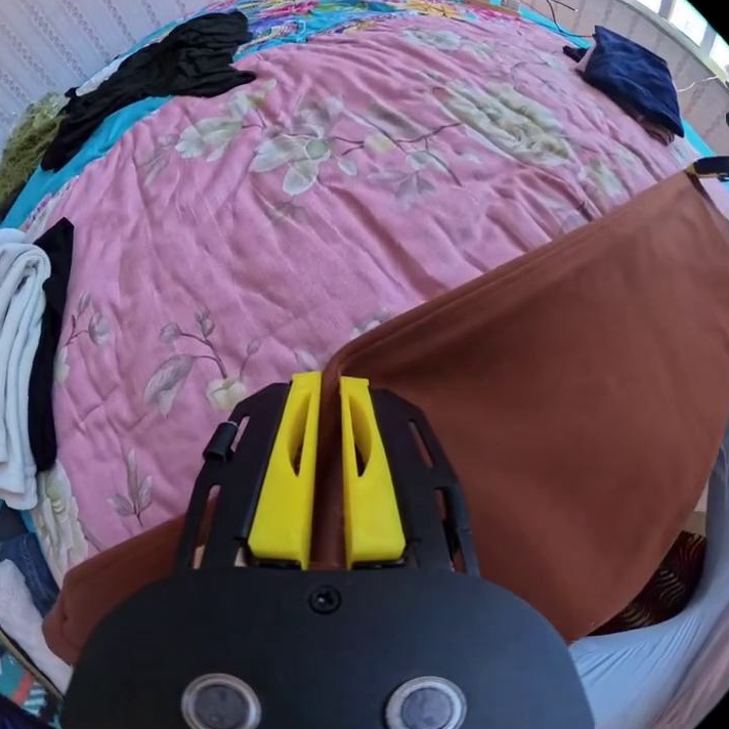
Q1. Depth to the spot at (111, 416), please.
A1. It's about 193 mm away.

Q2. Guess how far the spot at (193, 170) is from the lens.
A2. Its depth is about 244 mm.

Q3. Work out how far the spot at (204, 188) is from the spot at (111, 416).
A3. ~242 mm

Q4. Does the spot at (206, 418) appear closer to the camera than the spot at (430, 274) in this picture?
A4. Yep

